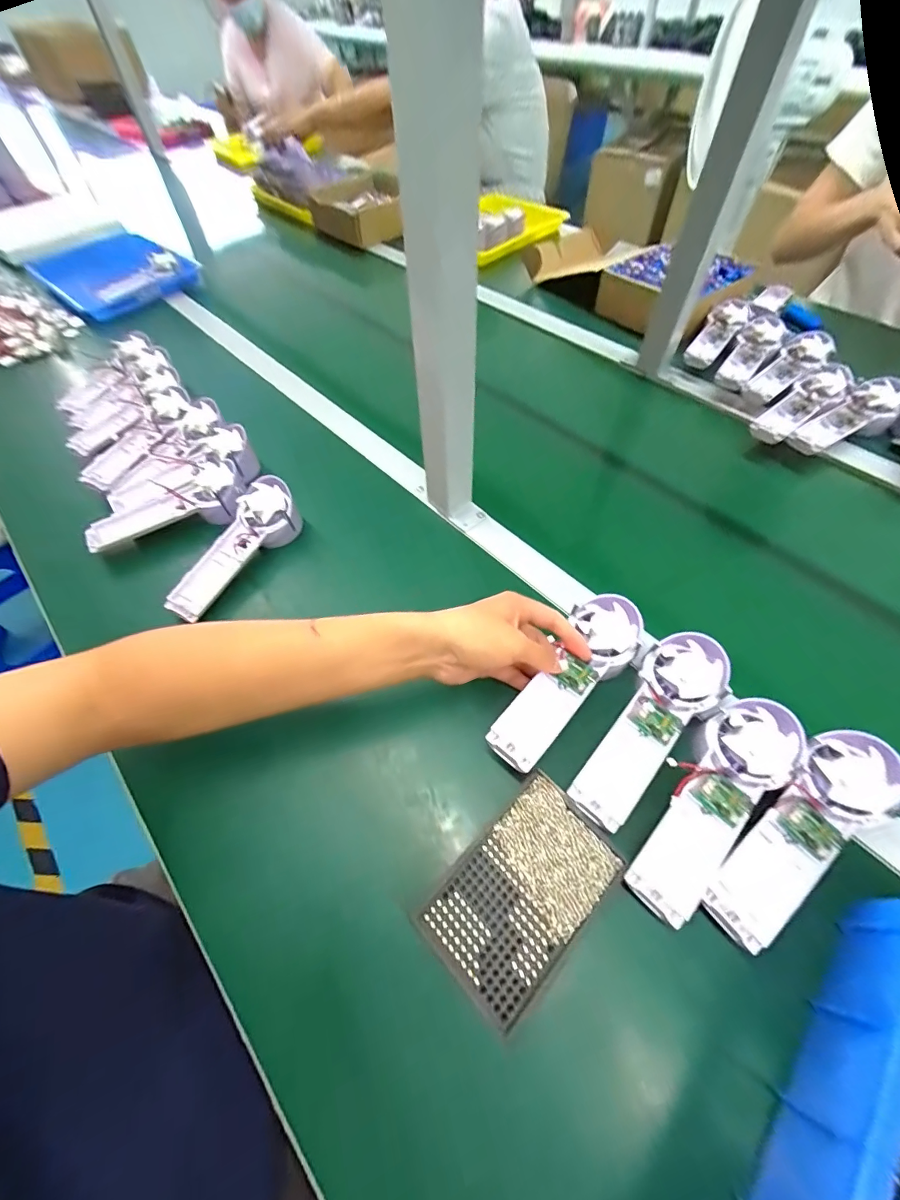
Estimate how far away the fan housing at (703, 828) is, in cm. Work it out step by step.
Opposite edges: (783, 706), (642, 902)
Actual size ≈ 17.8 cm
Size in pixels = √((783 − 642)² + (902 − 706)²) = 241 px
Focal length ≈ 430 px
Depth = focal length × actual size ÷ size in pixels = 430 × 17.8 ÷ 241 = 31.8 cm
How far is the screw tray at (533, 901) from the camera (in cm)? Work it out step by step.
Opposite edges: (582, 817), (458, 979)
Actual size ≈ 14.4 cm
Size in pixels = √((582 − 458)² + (979 − 817)²) = 204 px
Depth = focal length × actual size ÷ size in pixels = 430 × 14.4 ÷ 204 = 30.4 cm
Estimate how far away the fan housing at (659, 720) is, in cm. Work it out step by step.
Opposite edges: (713, 638), (580, 811)
Actual size ≈ 17.6 cm
Size in pixels = √((713 − 580)² + (811 − 638)²) = 218 px
Depth = focal length × actual size ÷ size in pixels = 430 × 17.6 ÷ 218 = 34.7 cm
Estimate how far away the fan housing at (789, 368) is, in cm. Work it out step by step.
Opposite edges: (743, 399), (830, 335)
Actual size ≈ 15.5 cm
Size in pixels = √((830 − 743)² + (399 − 335)²) = 108 px
Depth = focal length × actual size ÷ size in pixels = 430 × 15.5 ÷ 108 = 61.7 cm
